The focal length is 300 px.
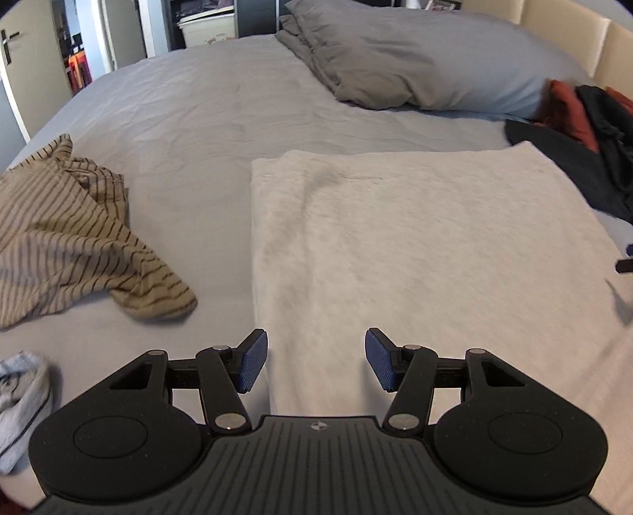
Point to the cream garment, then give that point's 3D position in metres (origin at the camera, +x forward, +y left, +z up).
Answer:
(414, 245), at (0.268, -0.092, 0.017)

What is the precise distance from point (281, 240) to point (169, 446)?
198 mm

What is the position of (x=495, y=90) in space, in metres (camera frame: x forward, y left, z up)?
(0.469, -0.387, 0.375)

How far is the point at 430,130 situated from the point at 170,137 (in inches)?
17.57

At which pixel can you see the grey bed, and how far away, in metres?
(205,103), 0.500 metres

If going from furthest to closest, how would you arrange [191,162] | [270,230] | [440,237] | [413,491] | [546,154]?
[546,154]
[191,162]
[440,237]
[270,230]
[413,491]

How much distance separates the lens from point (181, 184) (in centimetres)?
33.4

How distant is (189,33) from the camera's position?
1591 millimetres

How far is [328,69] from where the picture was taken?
1.781 ft

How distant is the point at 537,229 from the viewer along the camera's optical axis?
30.2 cm

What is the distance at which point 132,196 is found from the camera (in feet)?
1.047

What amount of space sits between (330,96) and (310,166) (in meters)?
0.323

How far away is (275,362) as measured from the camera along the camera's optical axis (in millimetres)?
177

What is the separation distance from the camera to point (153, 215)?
29.8 cm

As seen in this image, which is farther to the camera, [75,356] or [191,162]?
[191,162]

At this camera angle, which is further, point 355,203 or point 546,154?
point 546,154

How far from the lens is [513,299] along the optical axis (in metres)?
0.238

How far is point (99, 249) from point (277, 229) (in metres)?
0.163

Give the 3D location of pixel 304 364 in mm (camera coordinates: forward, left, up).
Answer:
(192, 9, -69)
